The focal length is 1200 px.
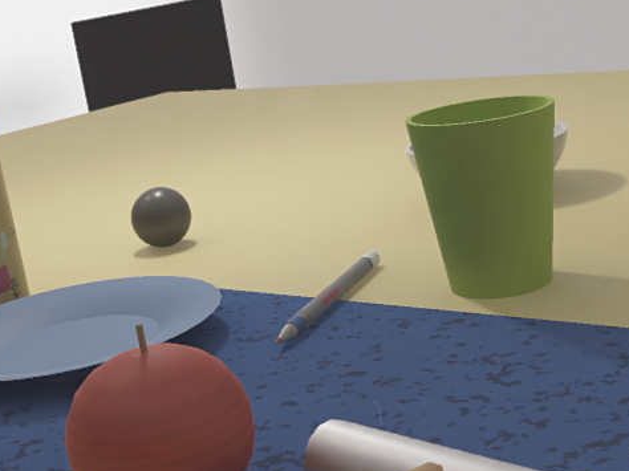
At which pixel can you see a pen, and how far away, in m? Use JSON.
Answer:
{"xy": [328, 297], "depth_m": 0.634}

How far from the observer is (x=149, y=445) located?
38.9 centimetres

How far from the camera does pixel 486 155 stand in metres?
0.583

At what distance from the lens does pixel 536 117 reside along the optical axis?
0.586 metres

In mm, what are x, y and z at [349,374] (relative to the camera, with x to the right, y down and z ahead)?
(16, 62, 536)

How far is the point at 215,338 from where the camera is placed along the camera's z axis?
61.8 centimetres

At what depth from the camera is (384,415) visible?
484 millimetres

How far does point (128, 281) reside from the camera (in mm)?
703

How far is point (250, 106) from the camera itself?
1.560m

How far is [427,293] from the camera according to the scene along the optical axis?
0.637 meters

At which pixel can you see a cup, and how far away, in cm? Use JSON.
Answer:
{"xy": [490, 191], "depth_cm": 59.0}

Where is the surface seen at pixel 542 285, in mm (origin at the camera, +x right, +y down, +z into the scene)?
(116, 26, 615)
